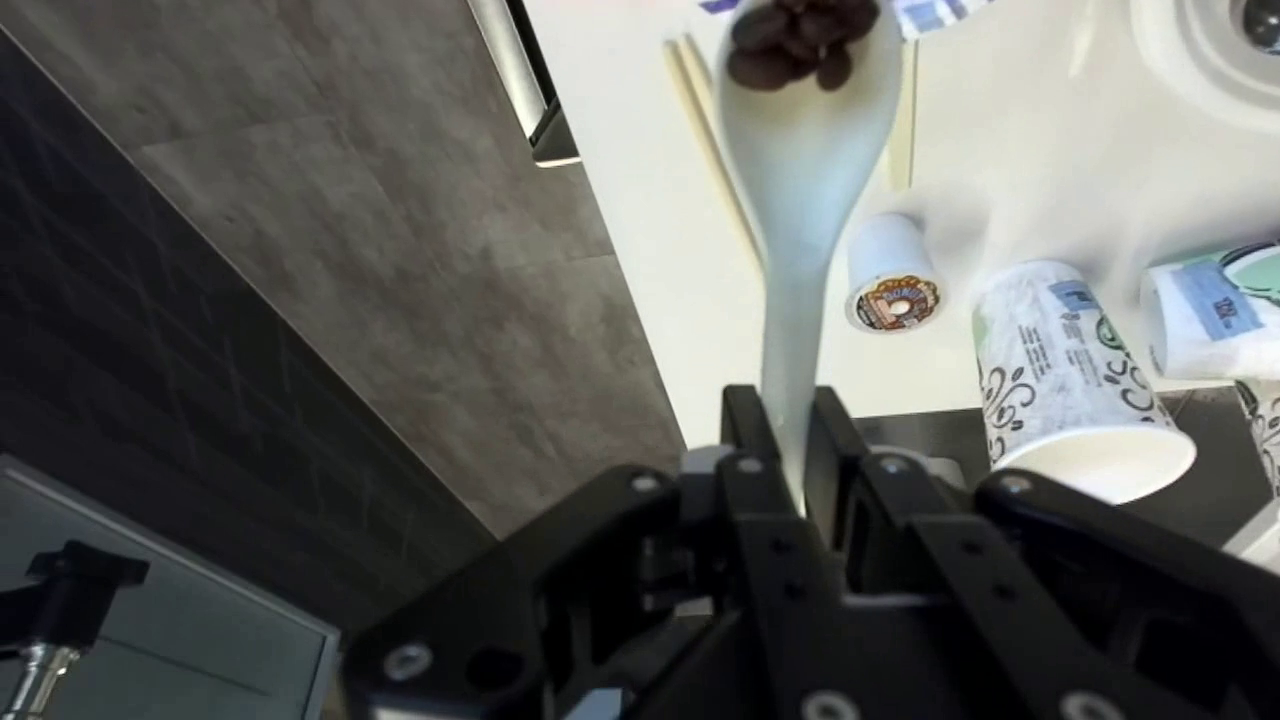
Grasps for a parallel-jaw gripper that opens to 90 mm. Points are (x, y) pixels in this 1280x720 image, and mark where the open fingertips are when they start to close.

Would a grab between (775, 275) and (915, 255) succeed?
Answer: No

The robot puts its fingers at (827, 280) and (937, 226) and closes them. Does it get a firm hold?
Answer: Yes

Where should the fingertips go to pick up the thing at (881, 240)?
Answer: [[818, 277], [958, 244]]

